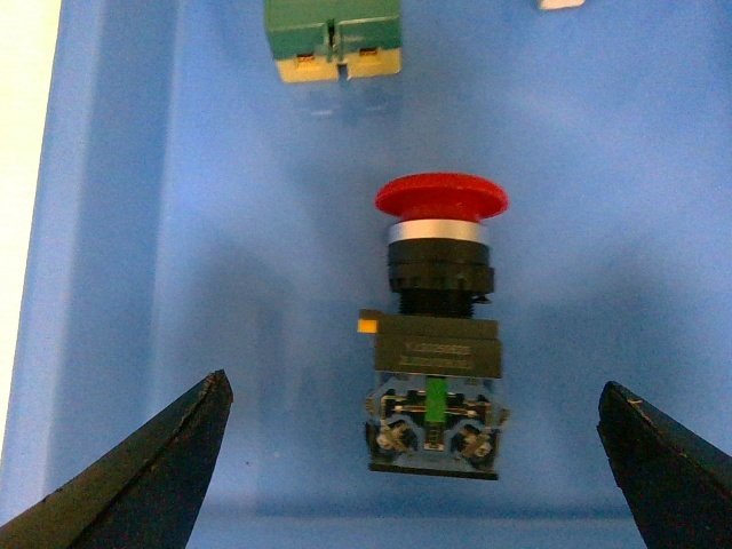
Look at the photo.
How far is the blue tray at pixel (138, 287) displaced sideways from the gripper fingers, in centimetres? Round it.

My estimate is 8 centimetres left.

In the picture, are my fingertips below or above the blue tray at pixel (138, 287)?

In the picture, the fingertips are below the blue tray at pixel (138, 287).

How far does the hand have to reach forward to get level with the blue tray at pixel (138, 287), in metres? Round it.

Around 0.05 metres forward.

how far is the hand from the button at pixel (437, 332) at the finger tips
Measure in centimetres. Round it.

Estimated at 2 centimetres.

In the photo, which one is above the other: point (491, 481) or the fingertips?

In the photo, the fingertips are above point (491, 481).

